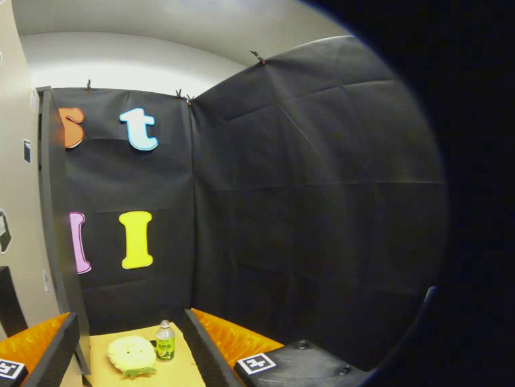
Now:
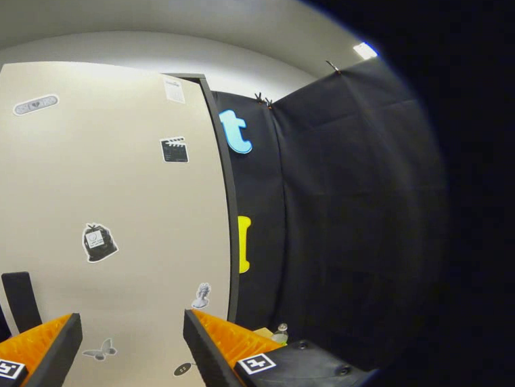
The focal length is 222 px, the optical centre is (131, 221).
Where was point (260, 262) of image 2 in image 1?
[167, 257]
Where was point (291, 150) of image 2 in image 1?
[203, 145]
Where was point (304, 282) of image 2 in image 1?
[216, 279]
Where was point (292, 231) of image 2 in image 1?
[201, 226]
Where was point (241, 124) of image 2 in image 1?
[149, 121]
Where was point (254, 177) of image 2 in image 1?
[158, 173]
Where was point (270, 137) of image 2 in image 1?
[184, 133]
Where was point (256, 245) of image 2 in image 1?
[160, 240]
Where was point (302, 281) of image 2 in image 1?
[213, 278]
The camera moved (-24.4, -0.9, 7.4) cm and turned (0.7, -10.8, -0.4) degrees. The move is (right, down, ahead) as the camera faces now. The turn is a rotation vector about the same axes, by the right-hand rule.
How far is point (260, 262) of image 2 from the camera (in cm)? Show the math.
Same point in image 1: (167, 257)
Lens distortion: too large to triangulate
Depth by eye ≈ 86.5 cm
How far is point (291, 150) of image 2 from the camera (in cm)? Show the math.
Same point in image 1: (203, 145)
Lens distortion: too large to triangulate
Depth by eye ≈ 80.9 cm
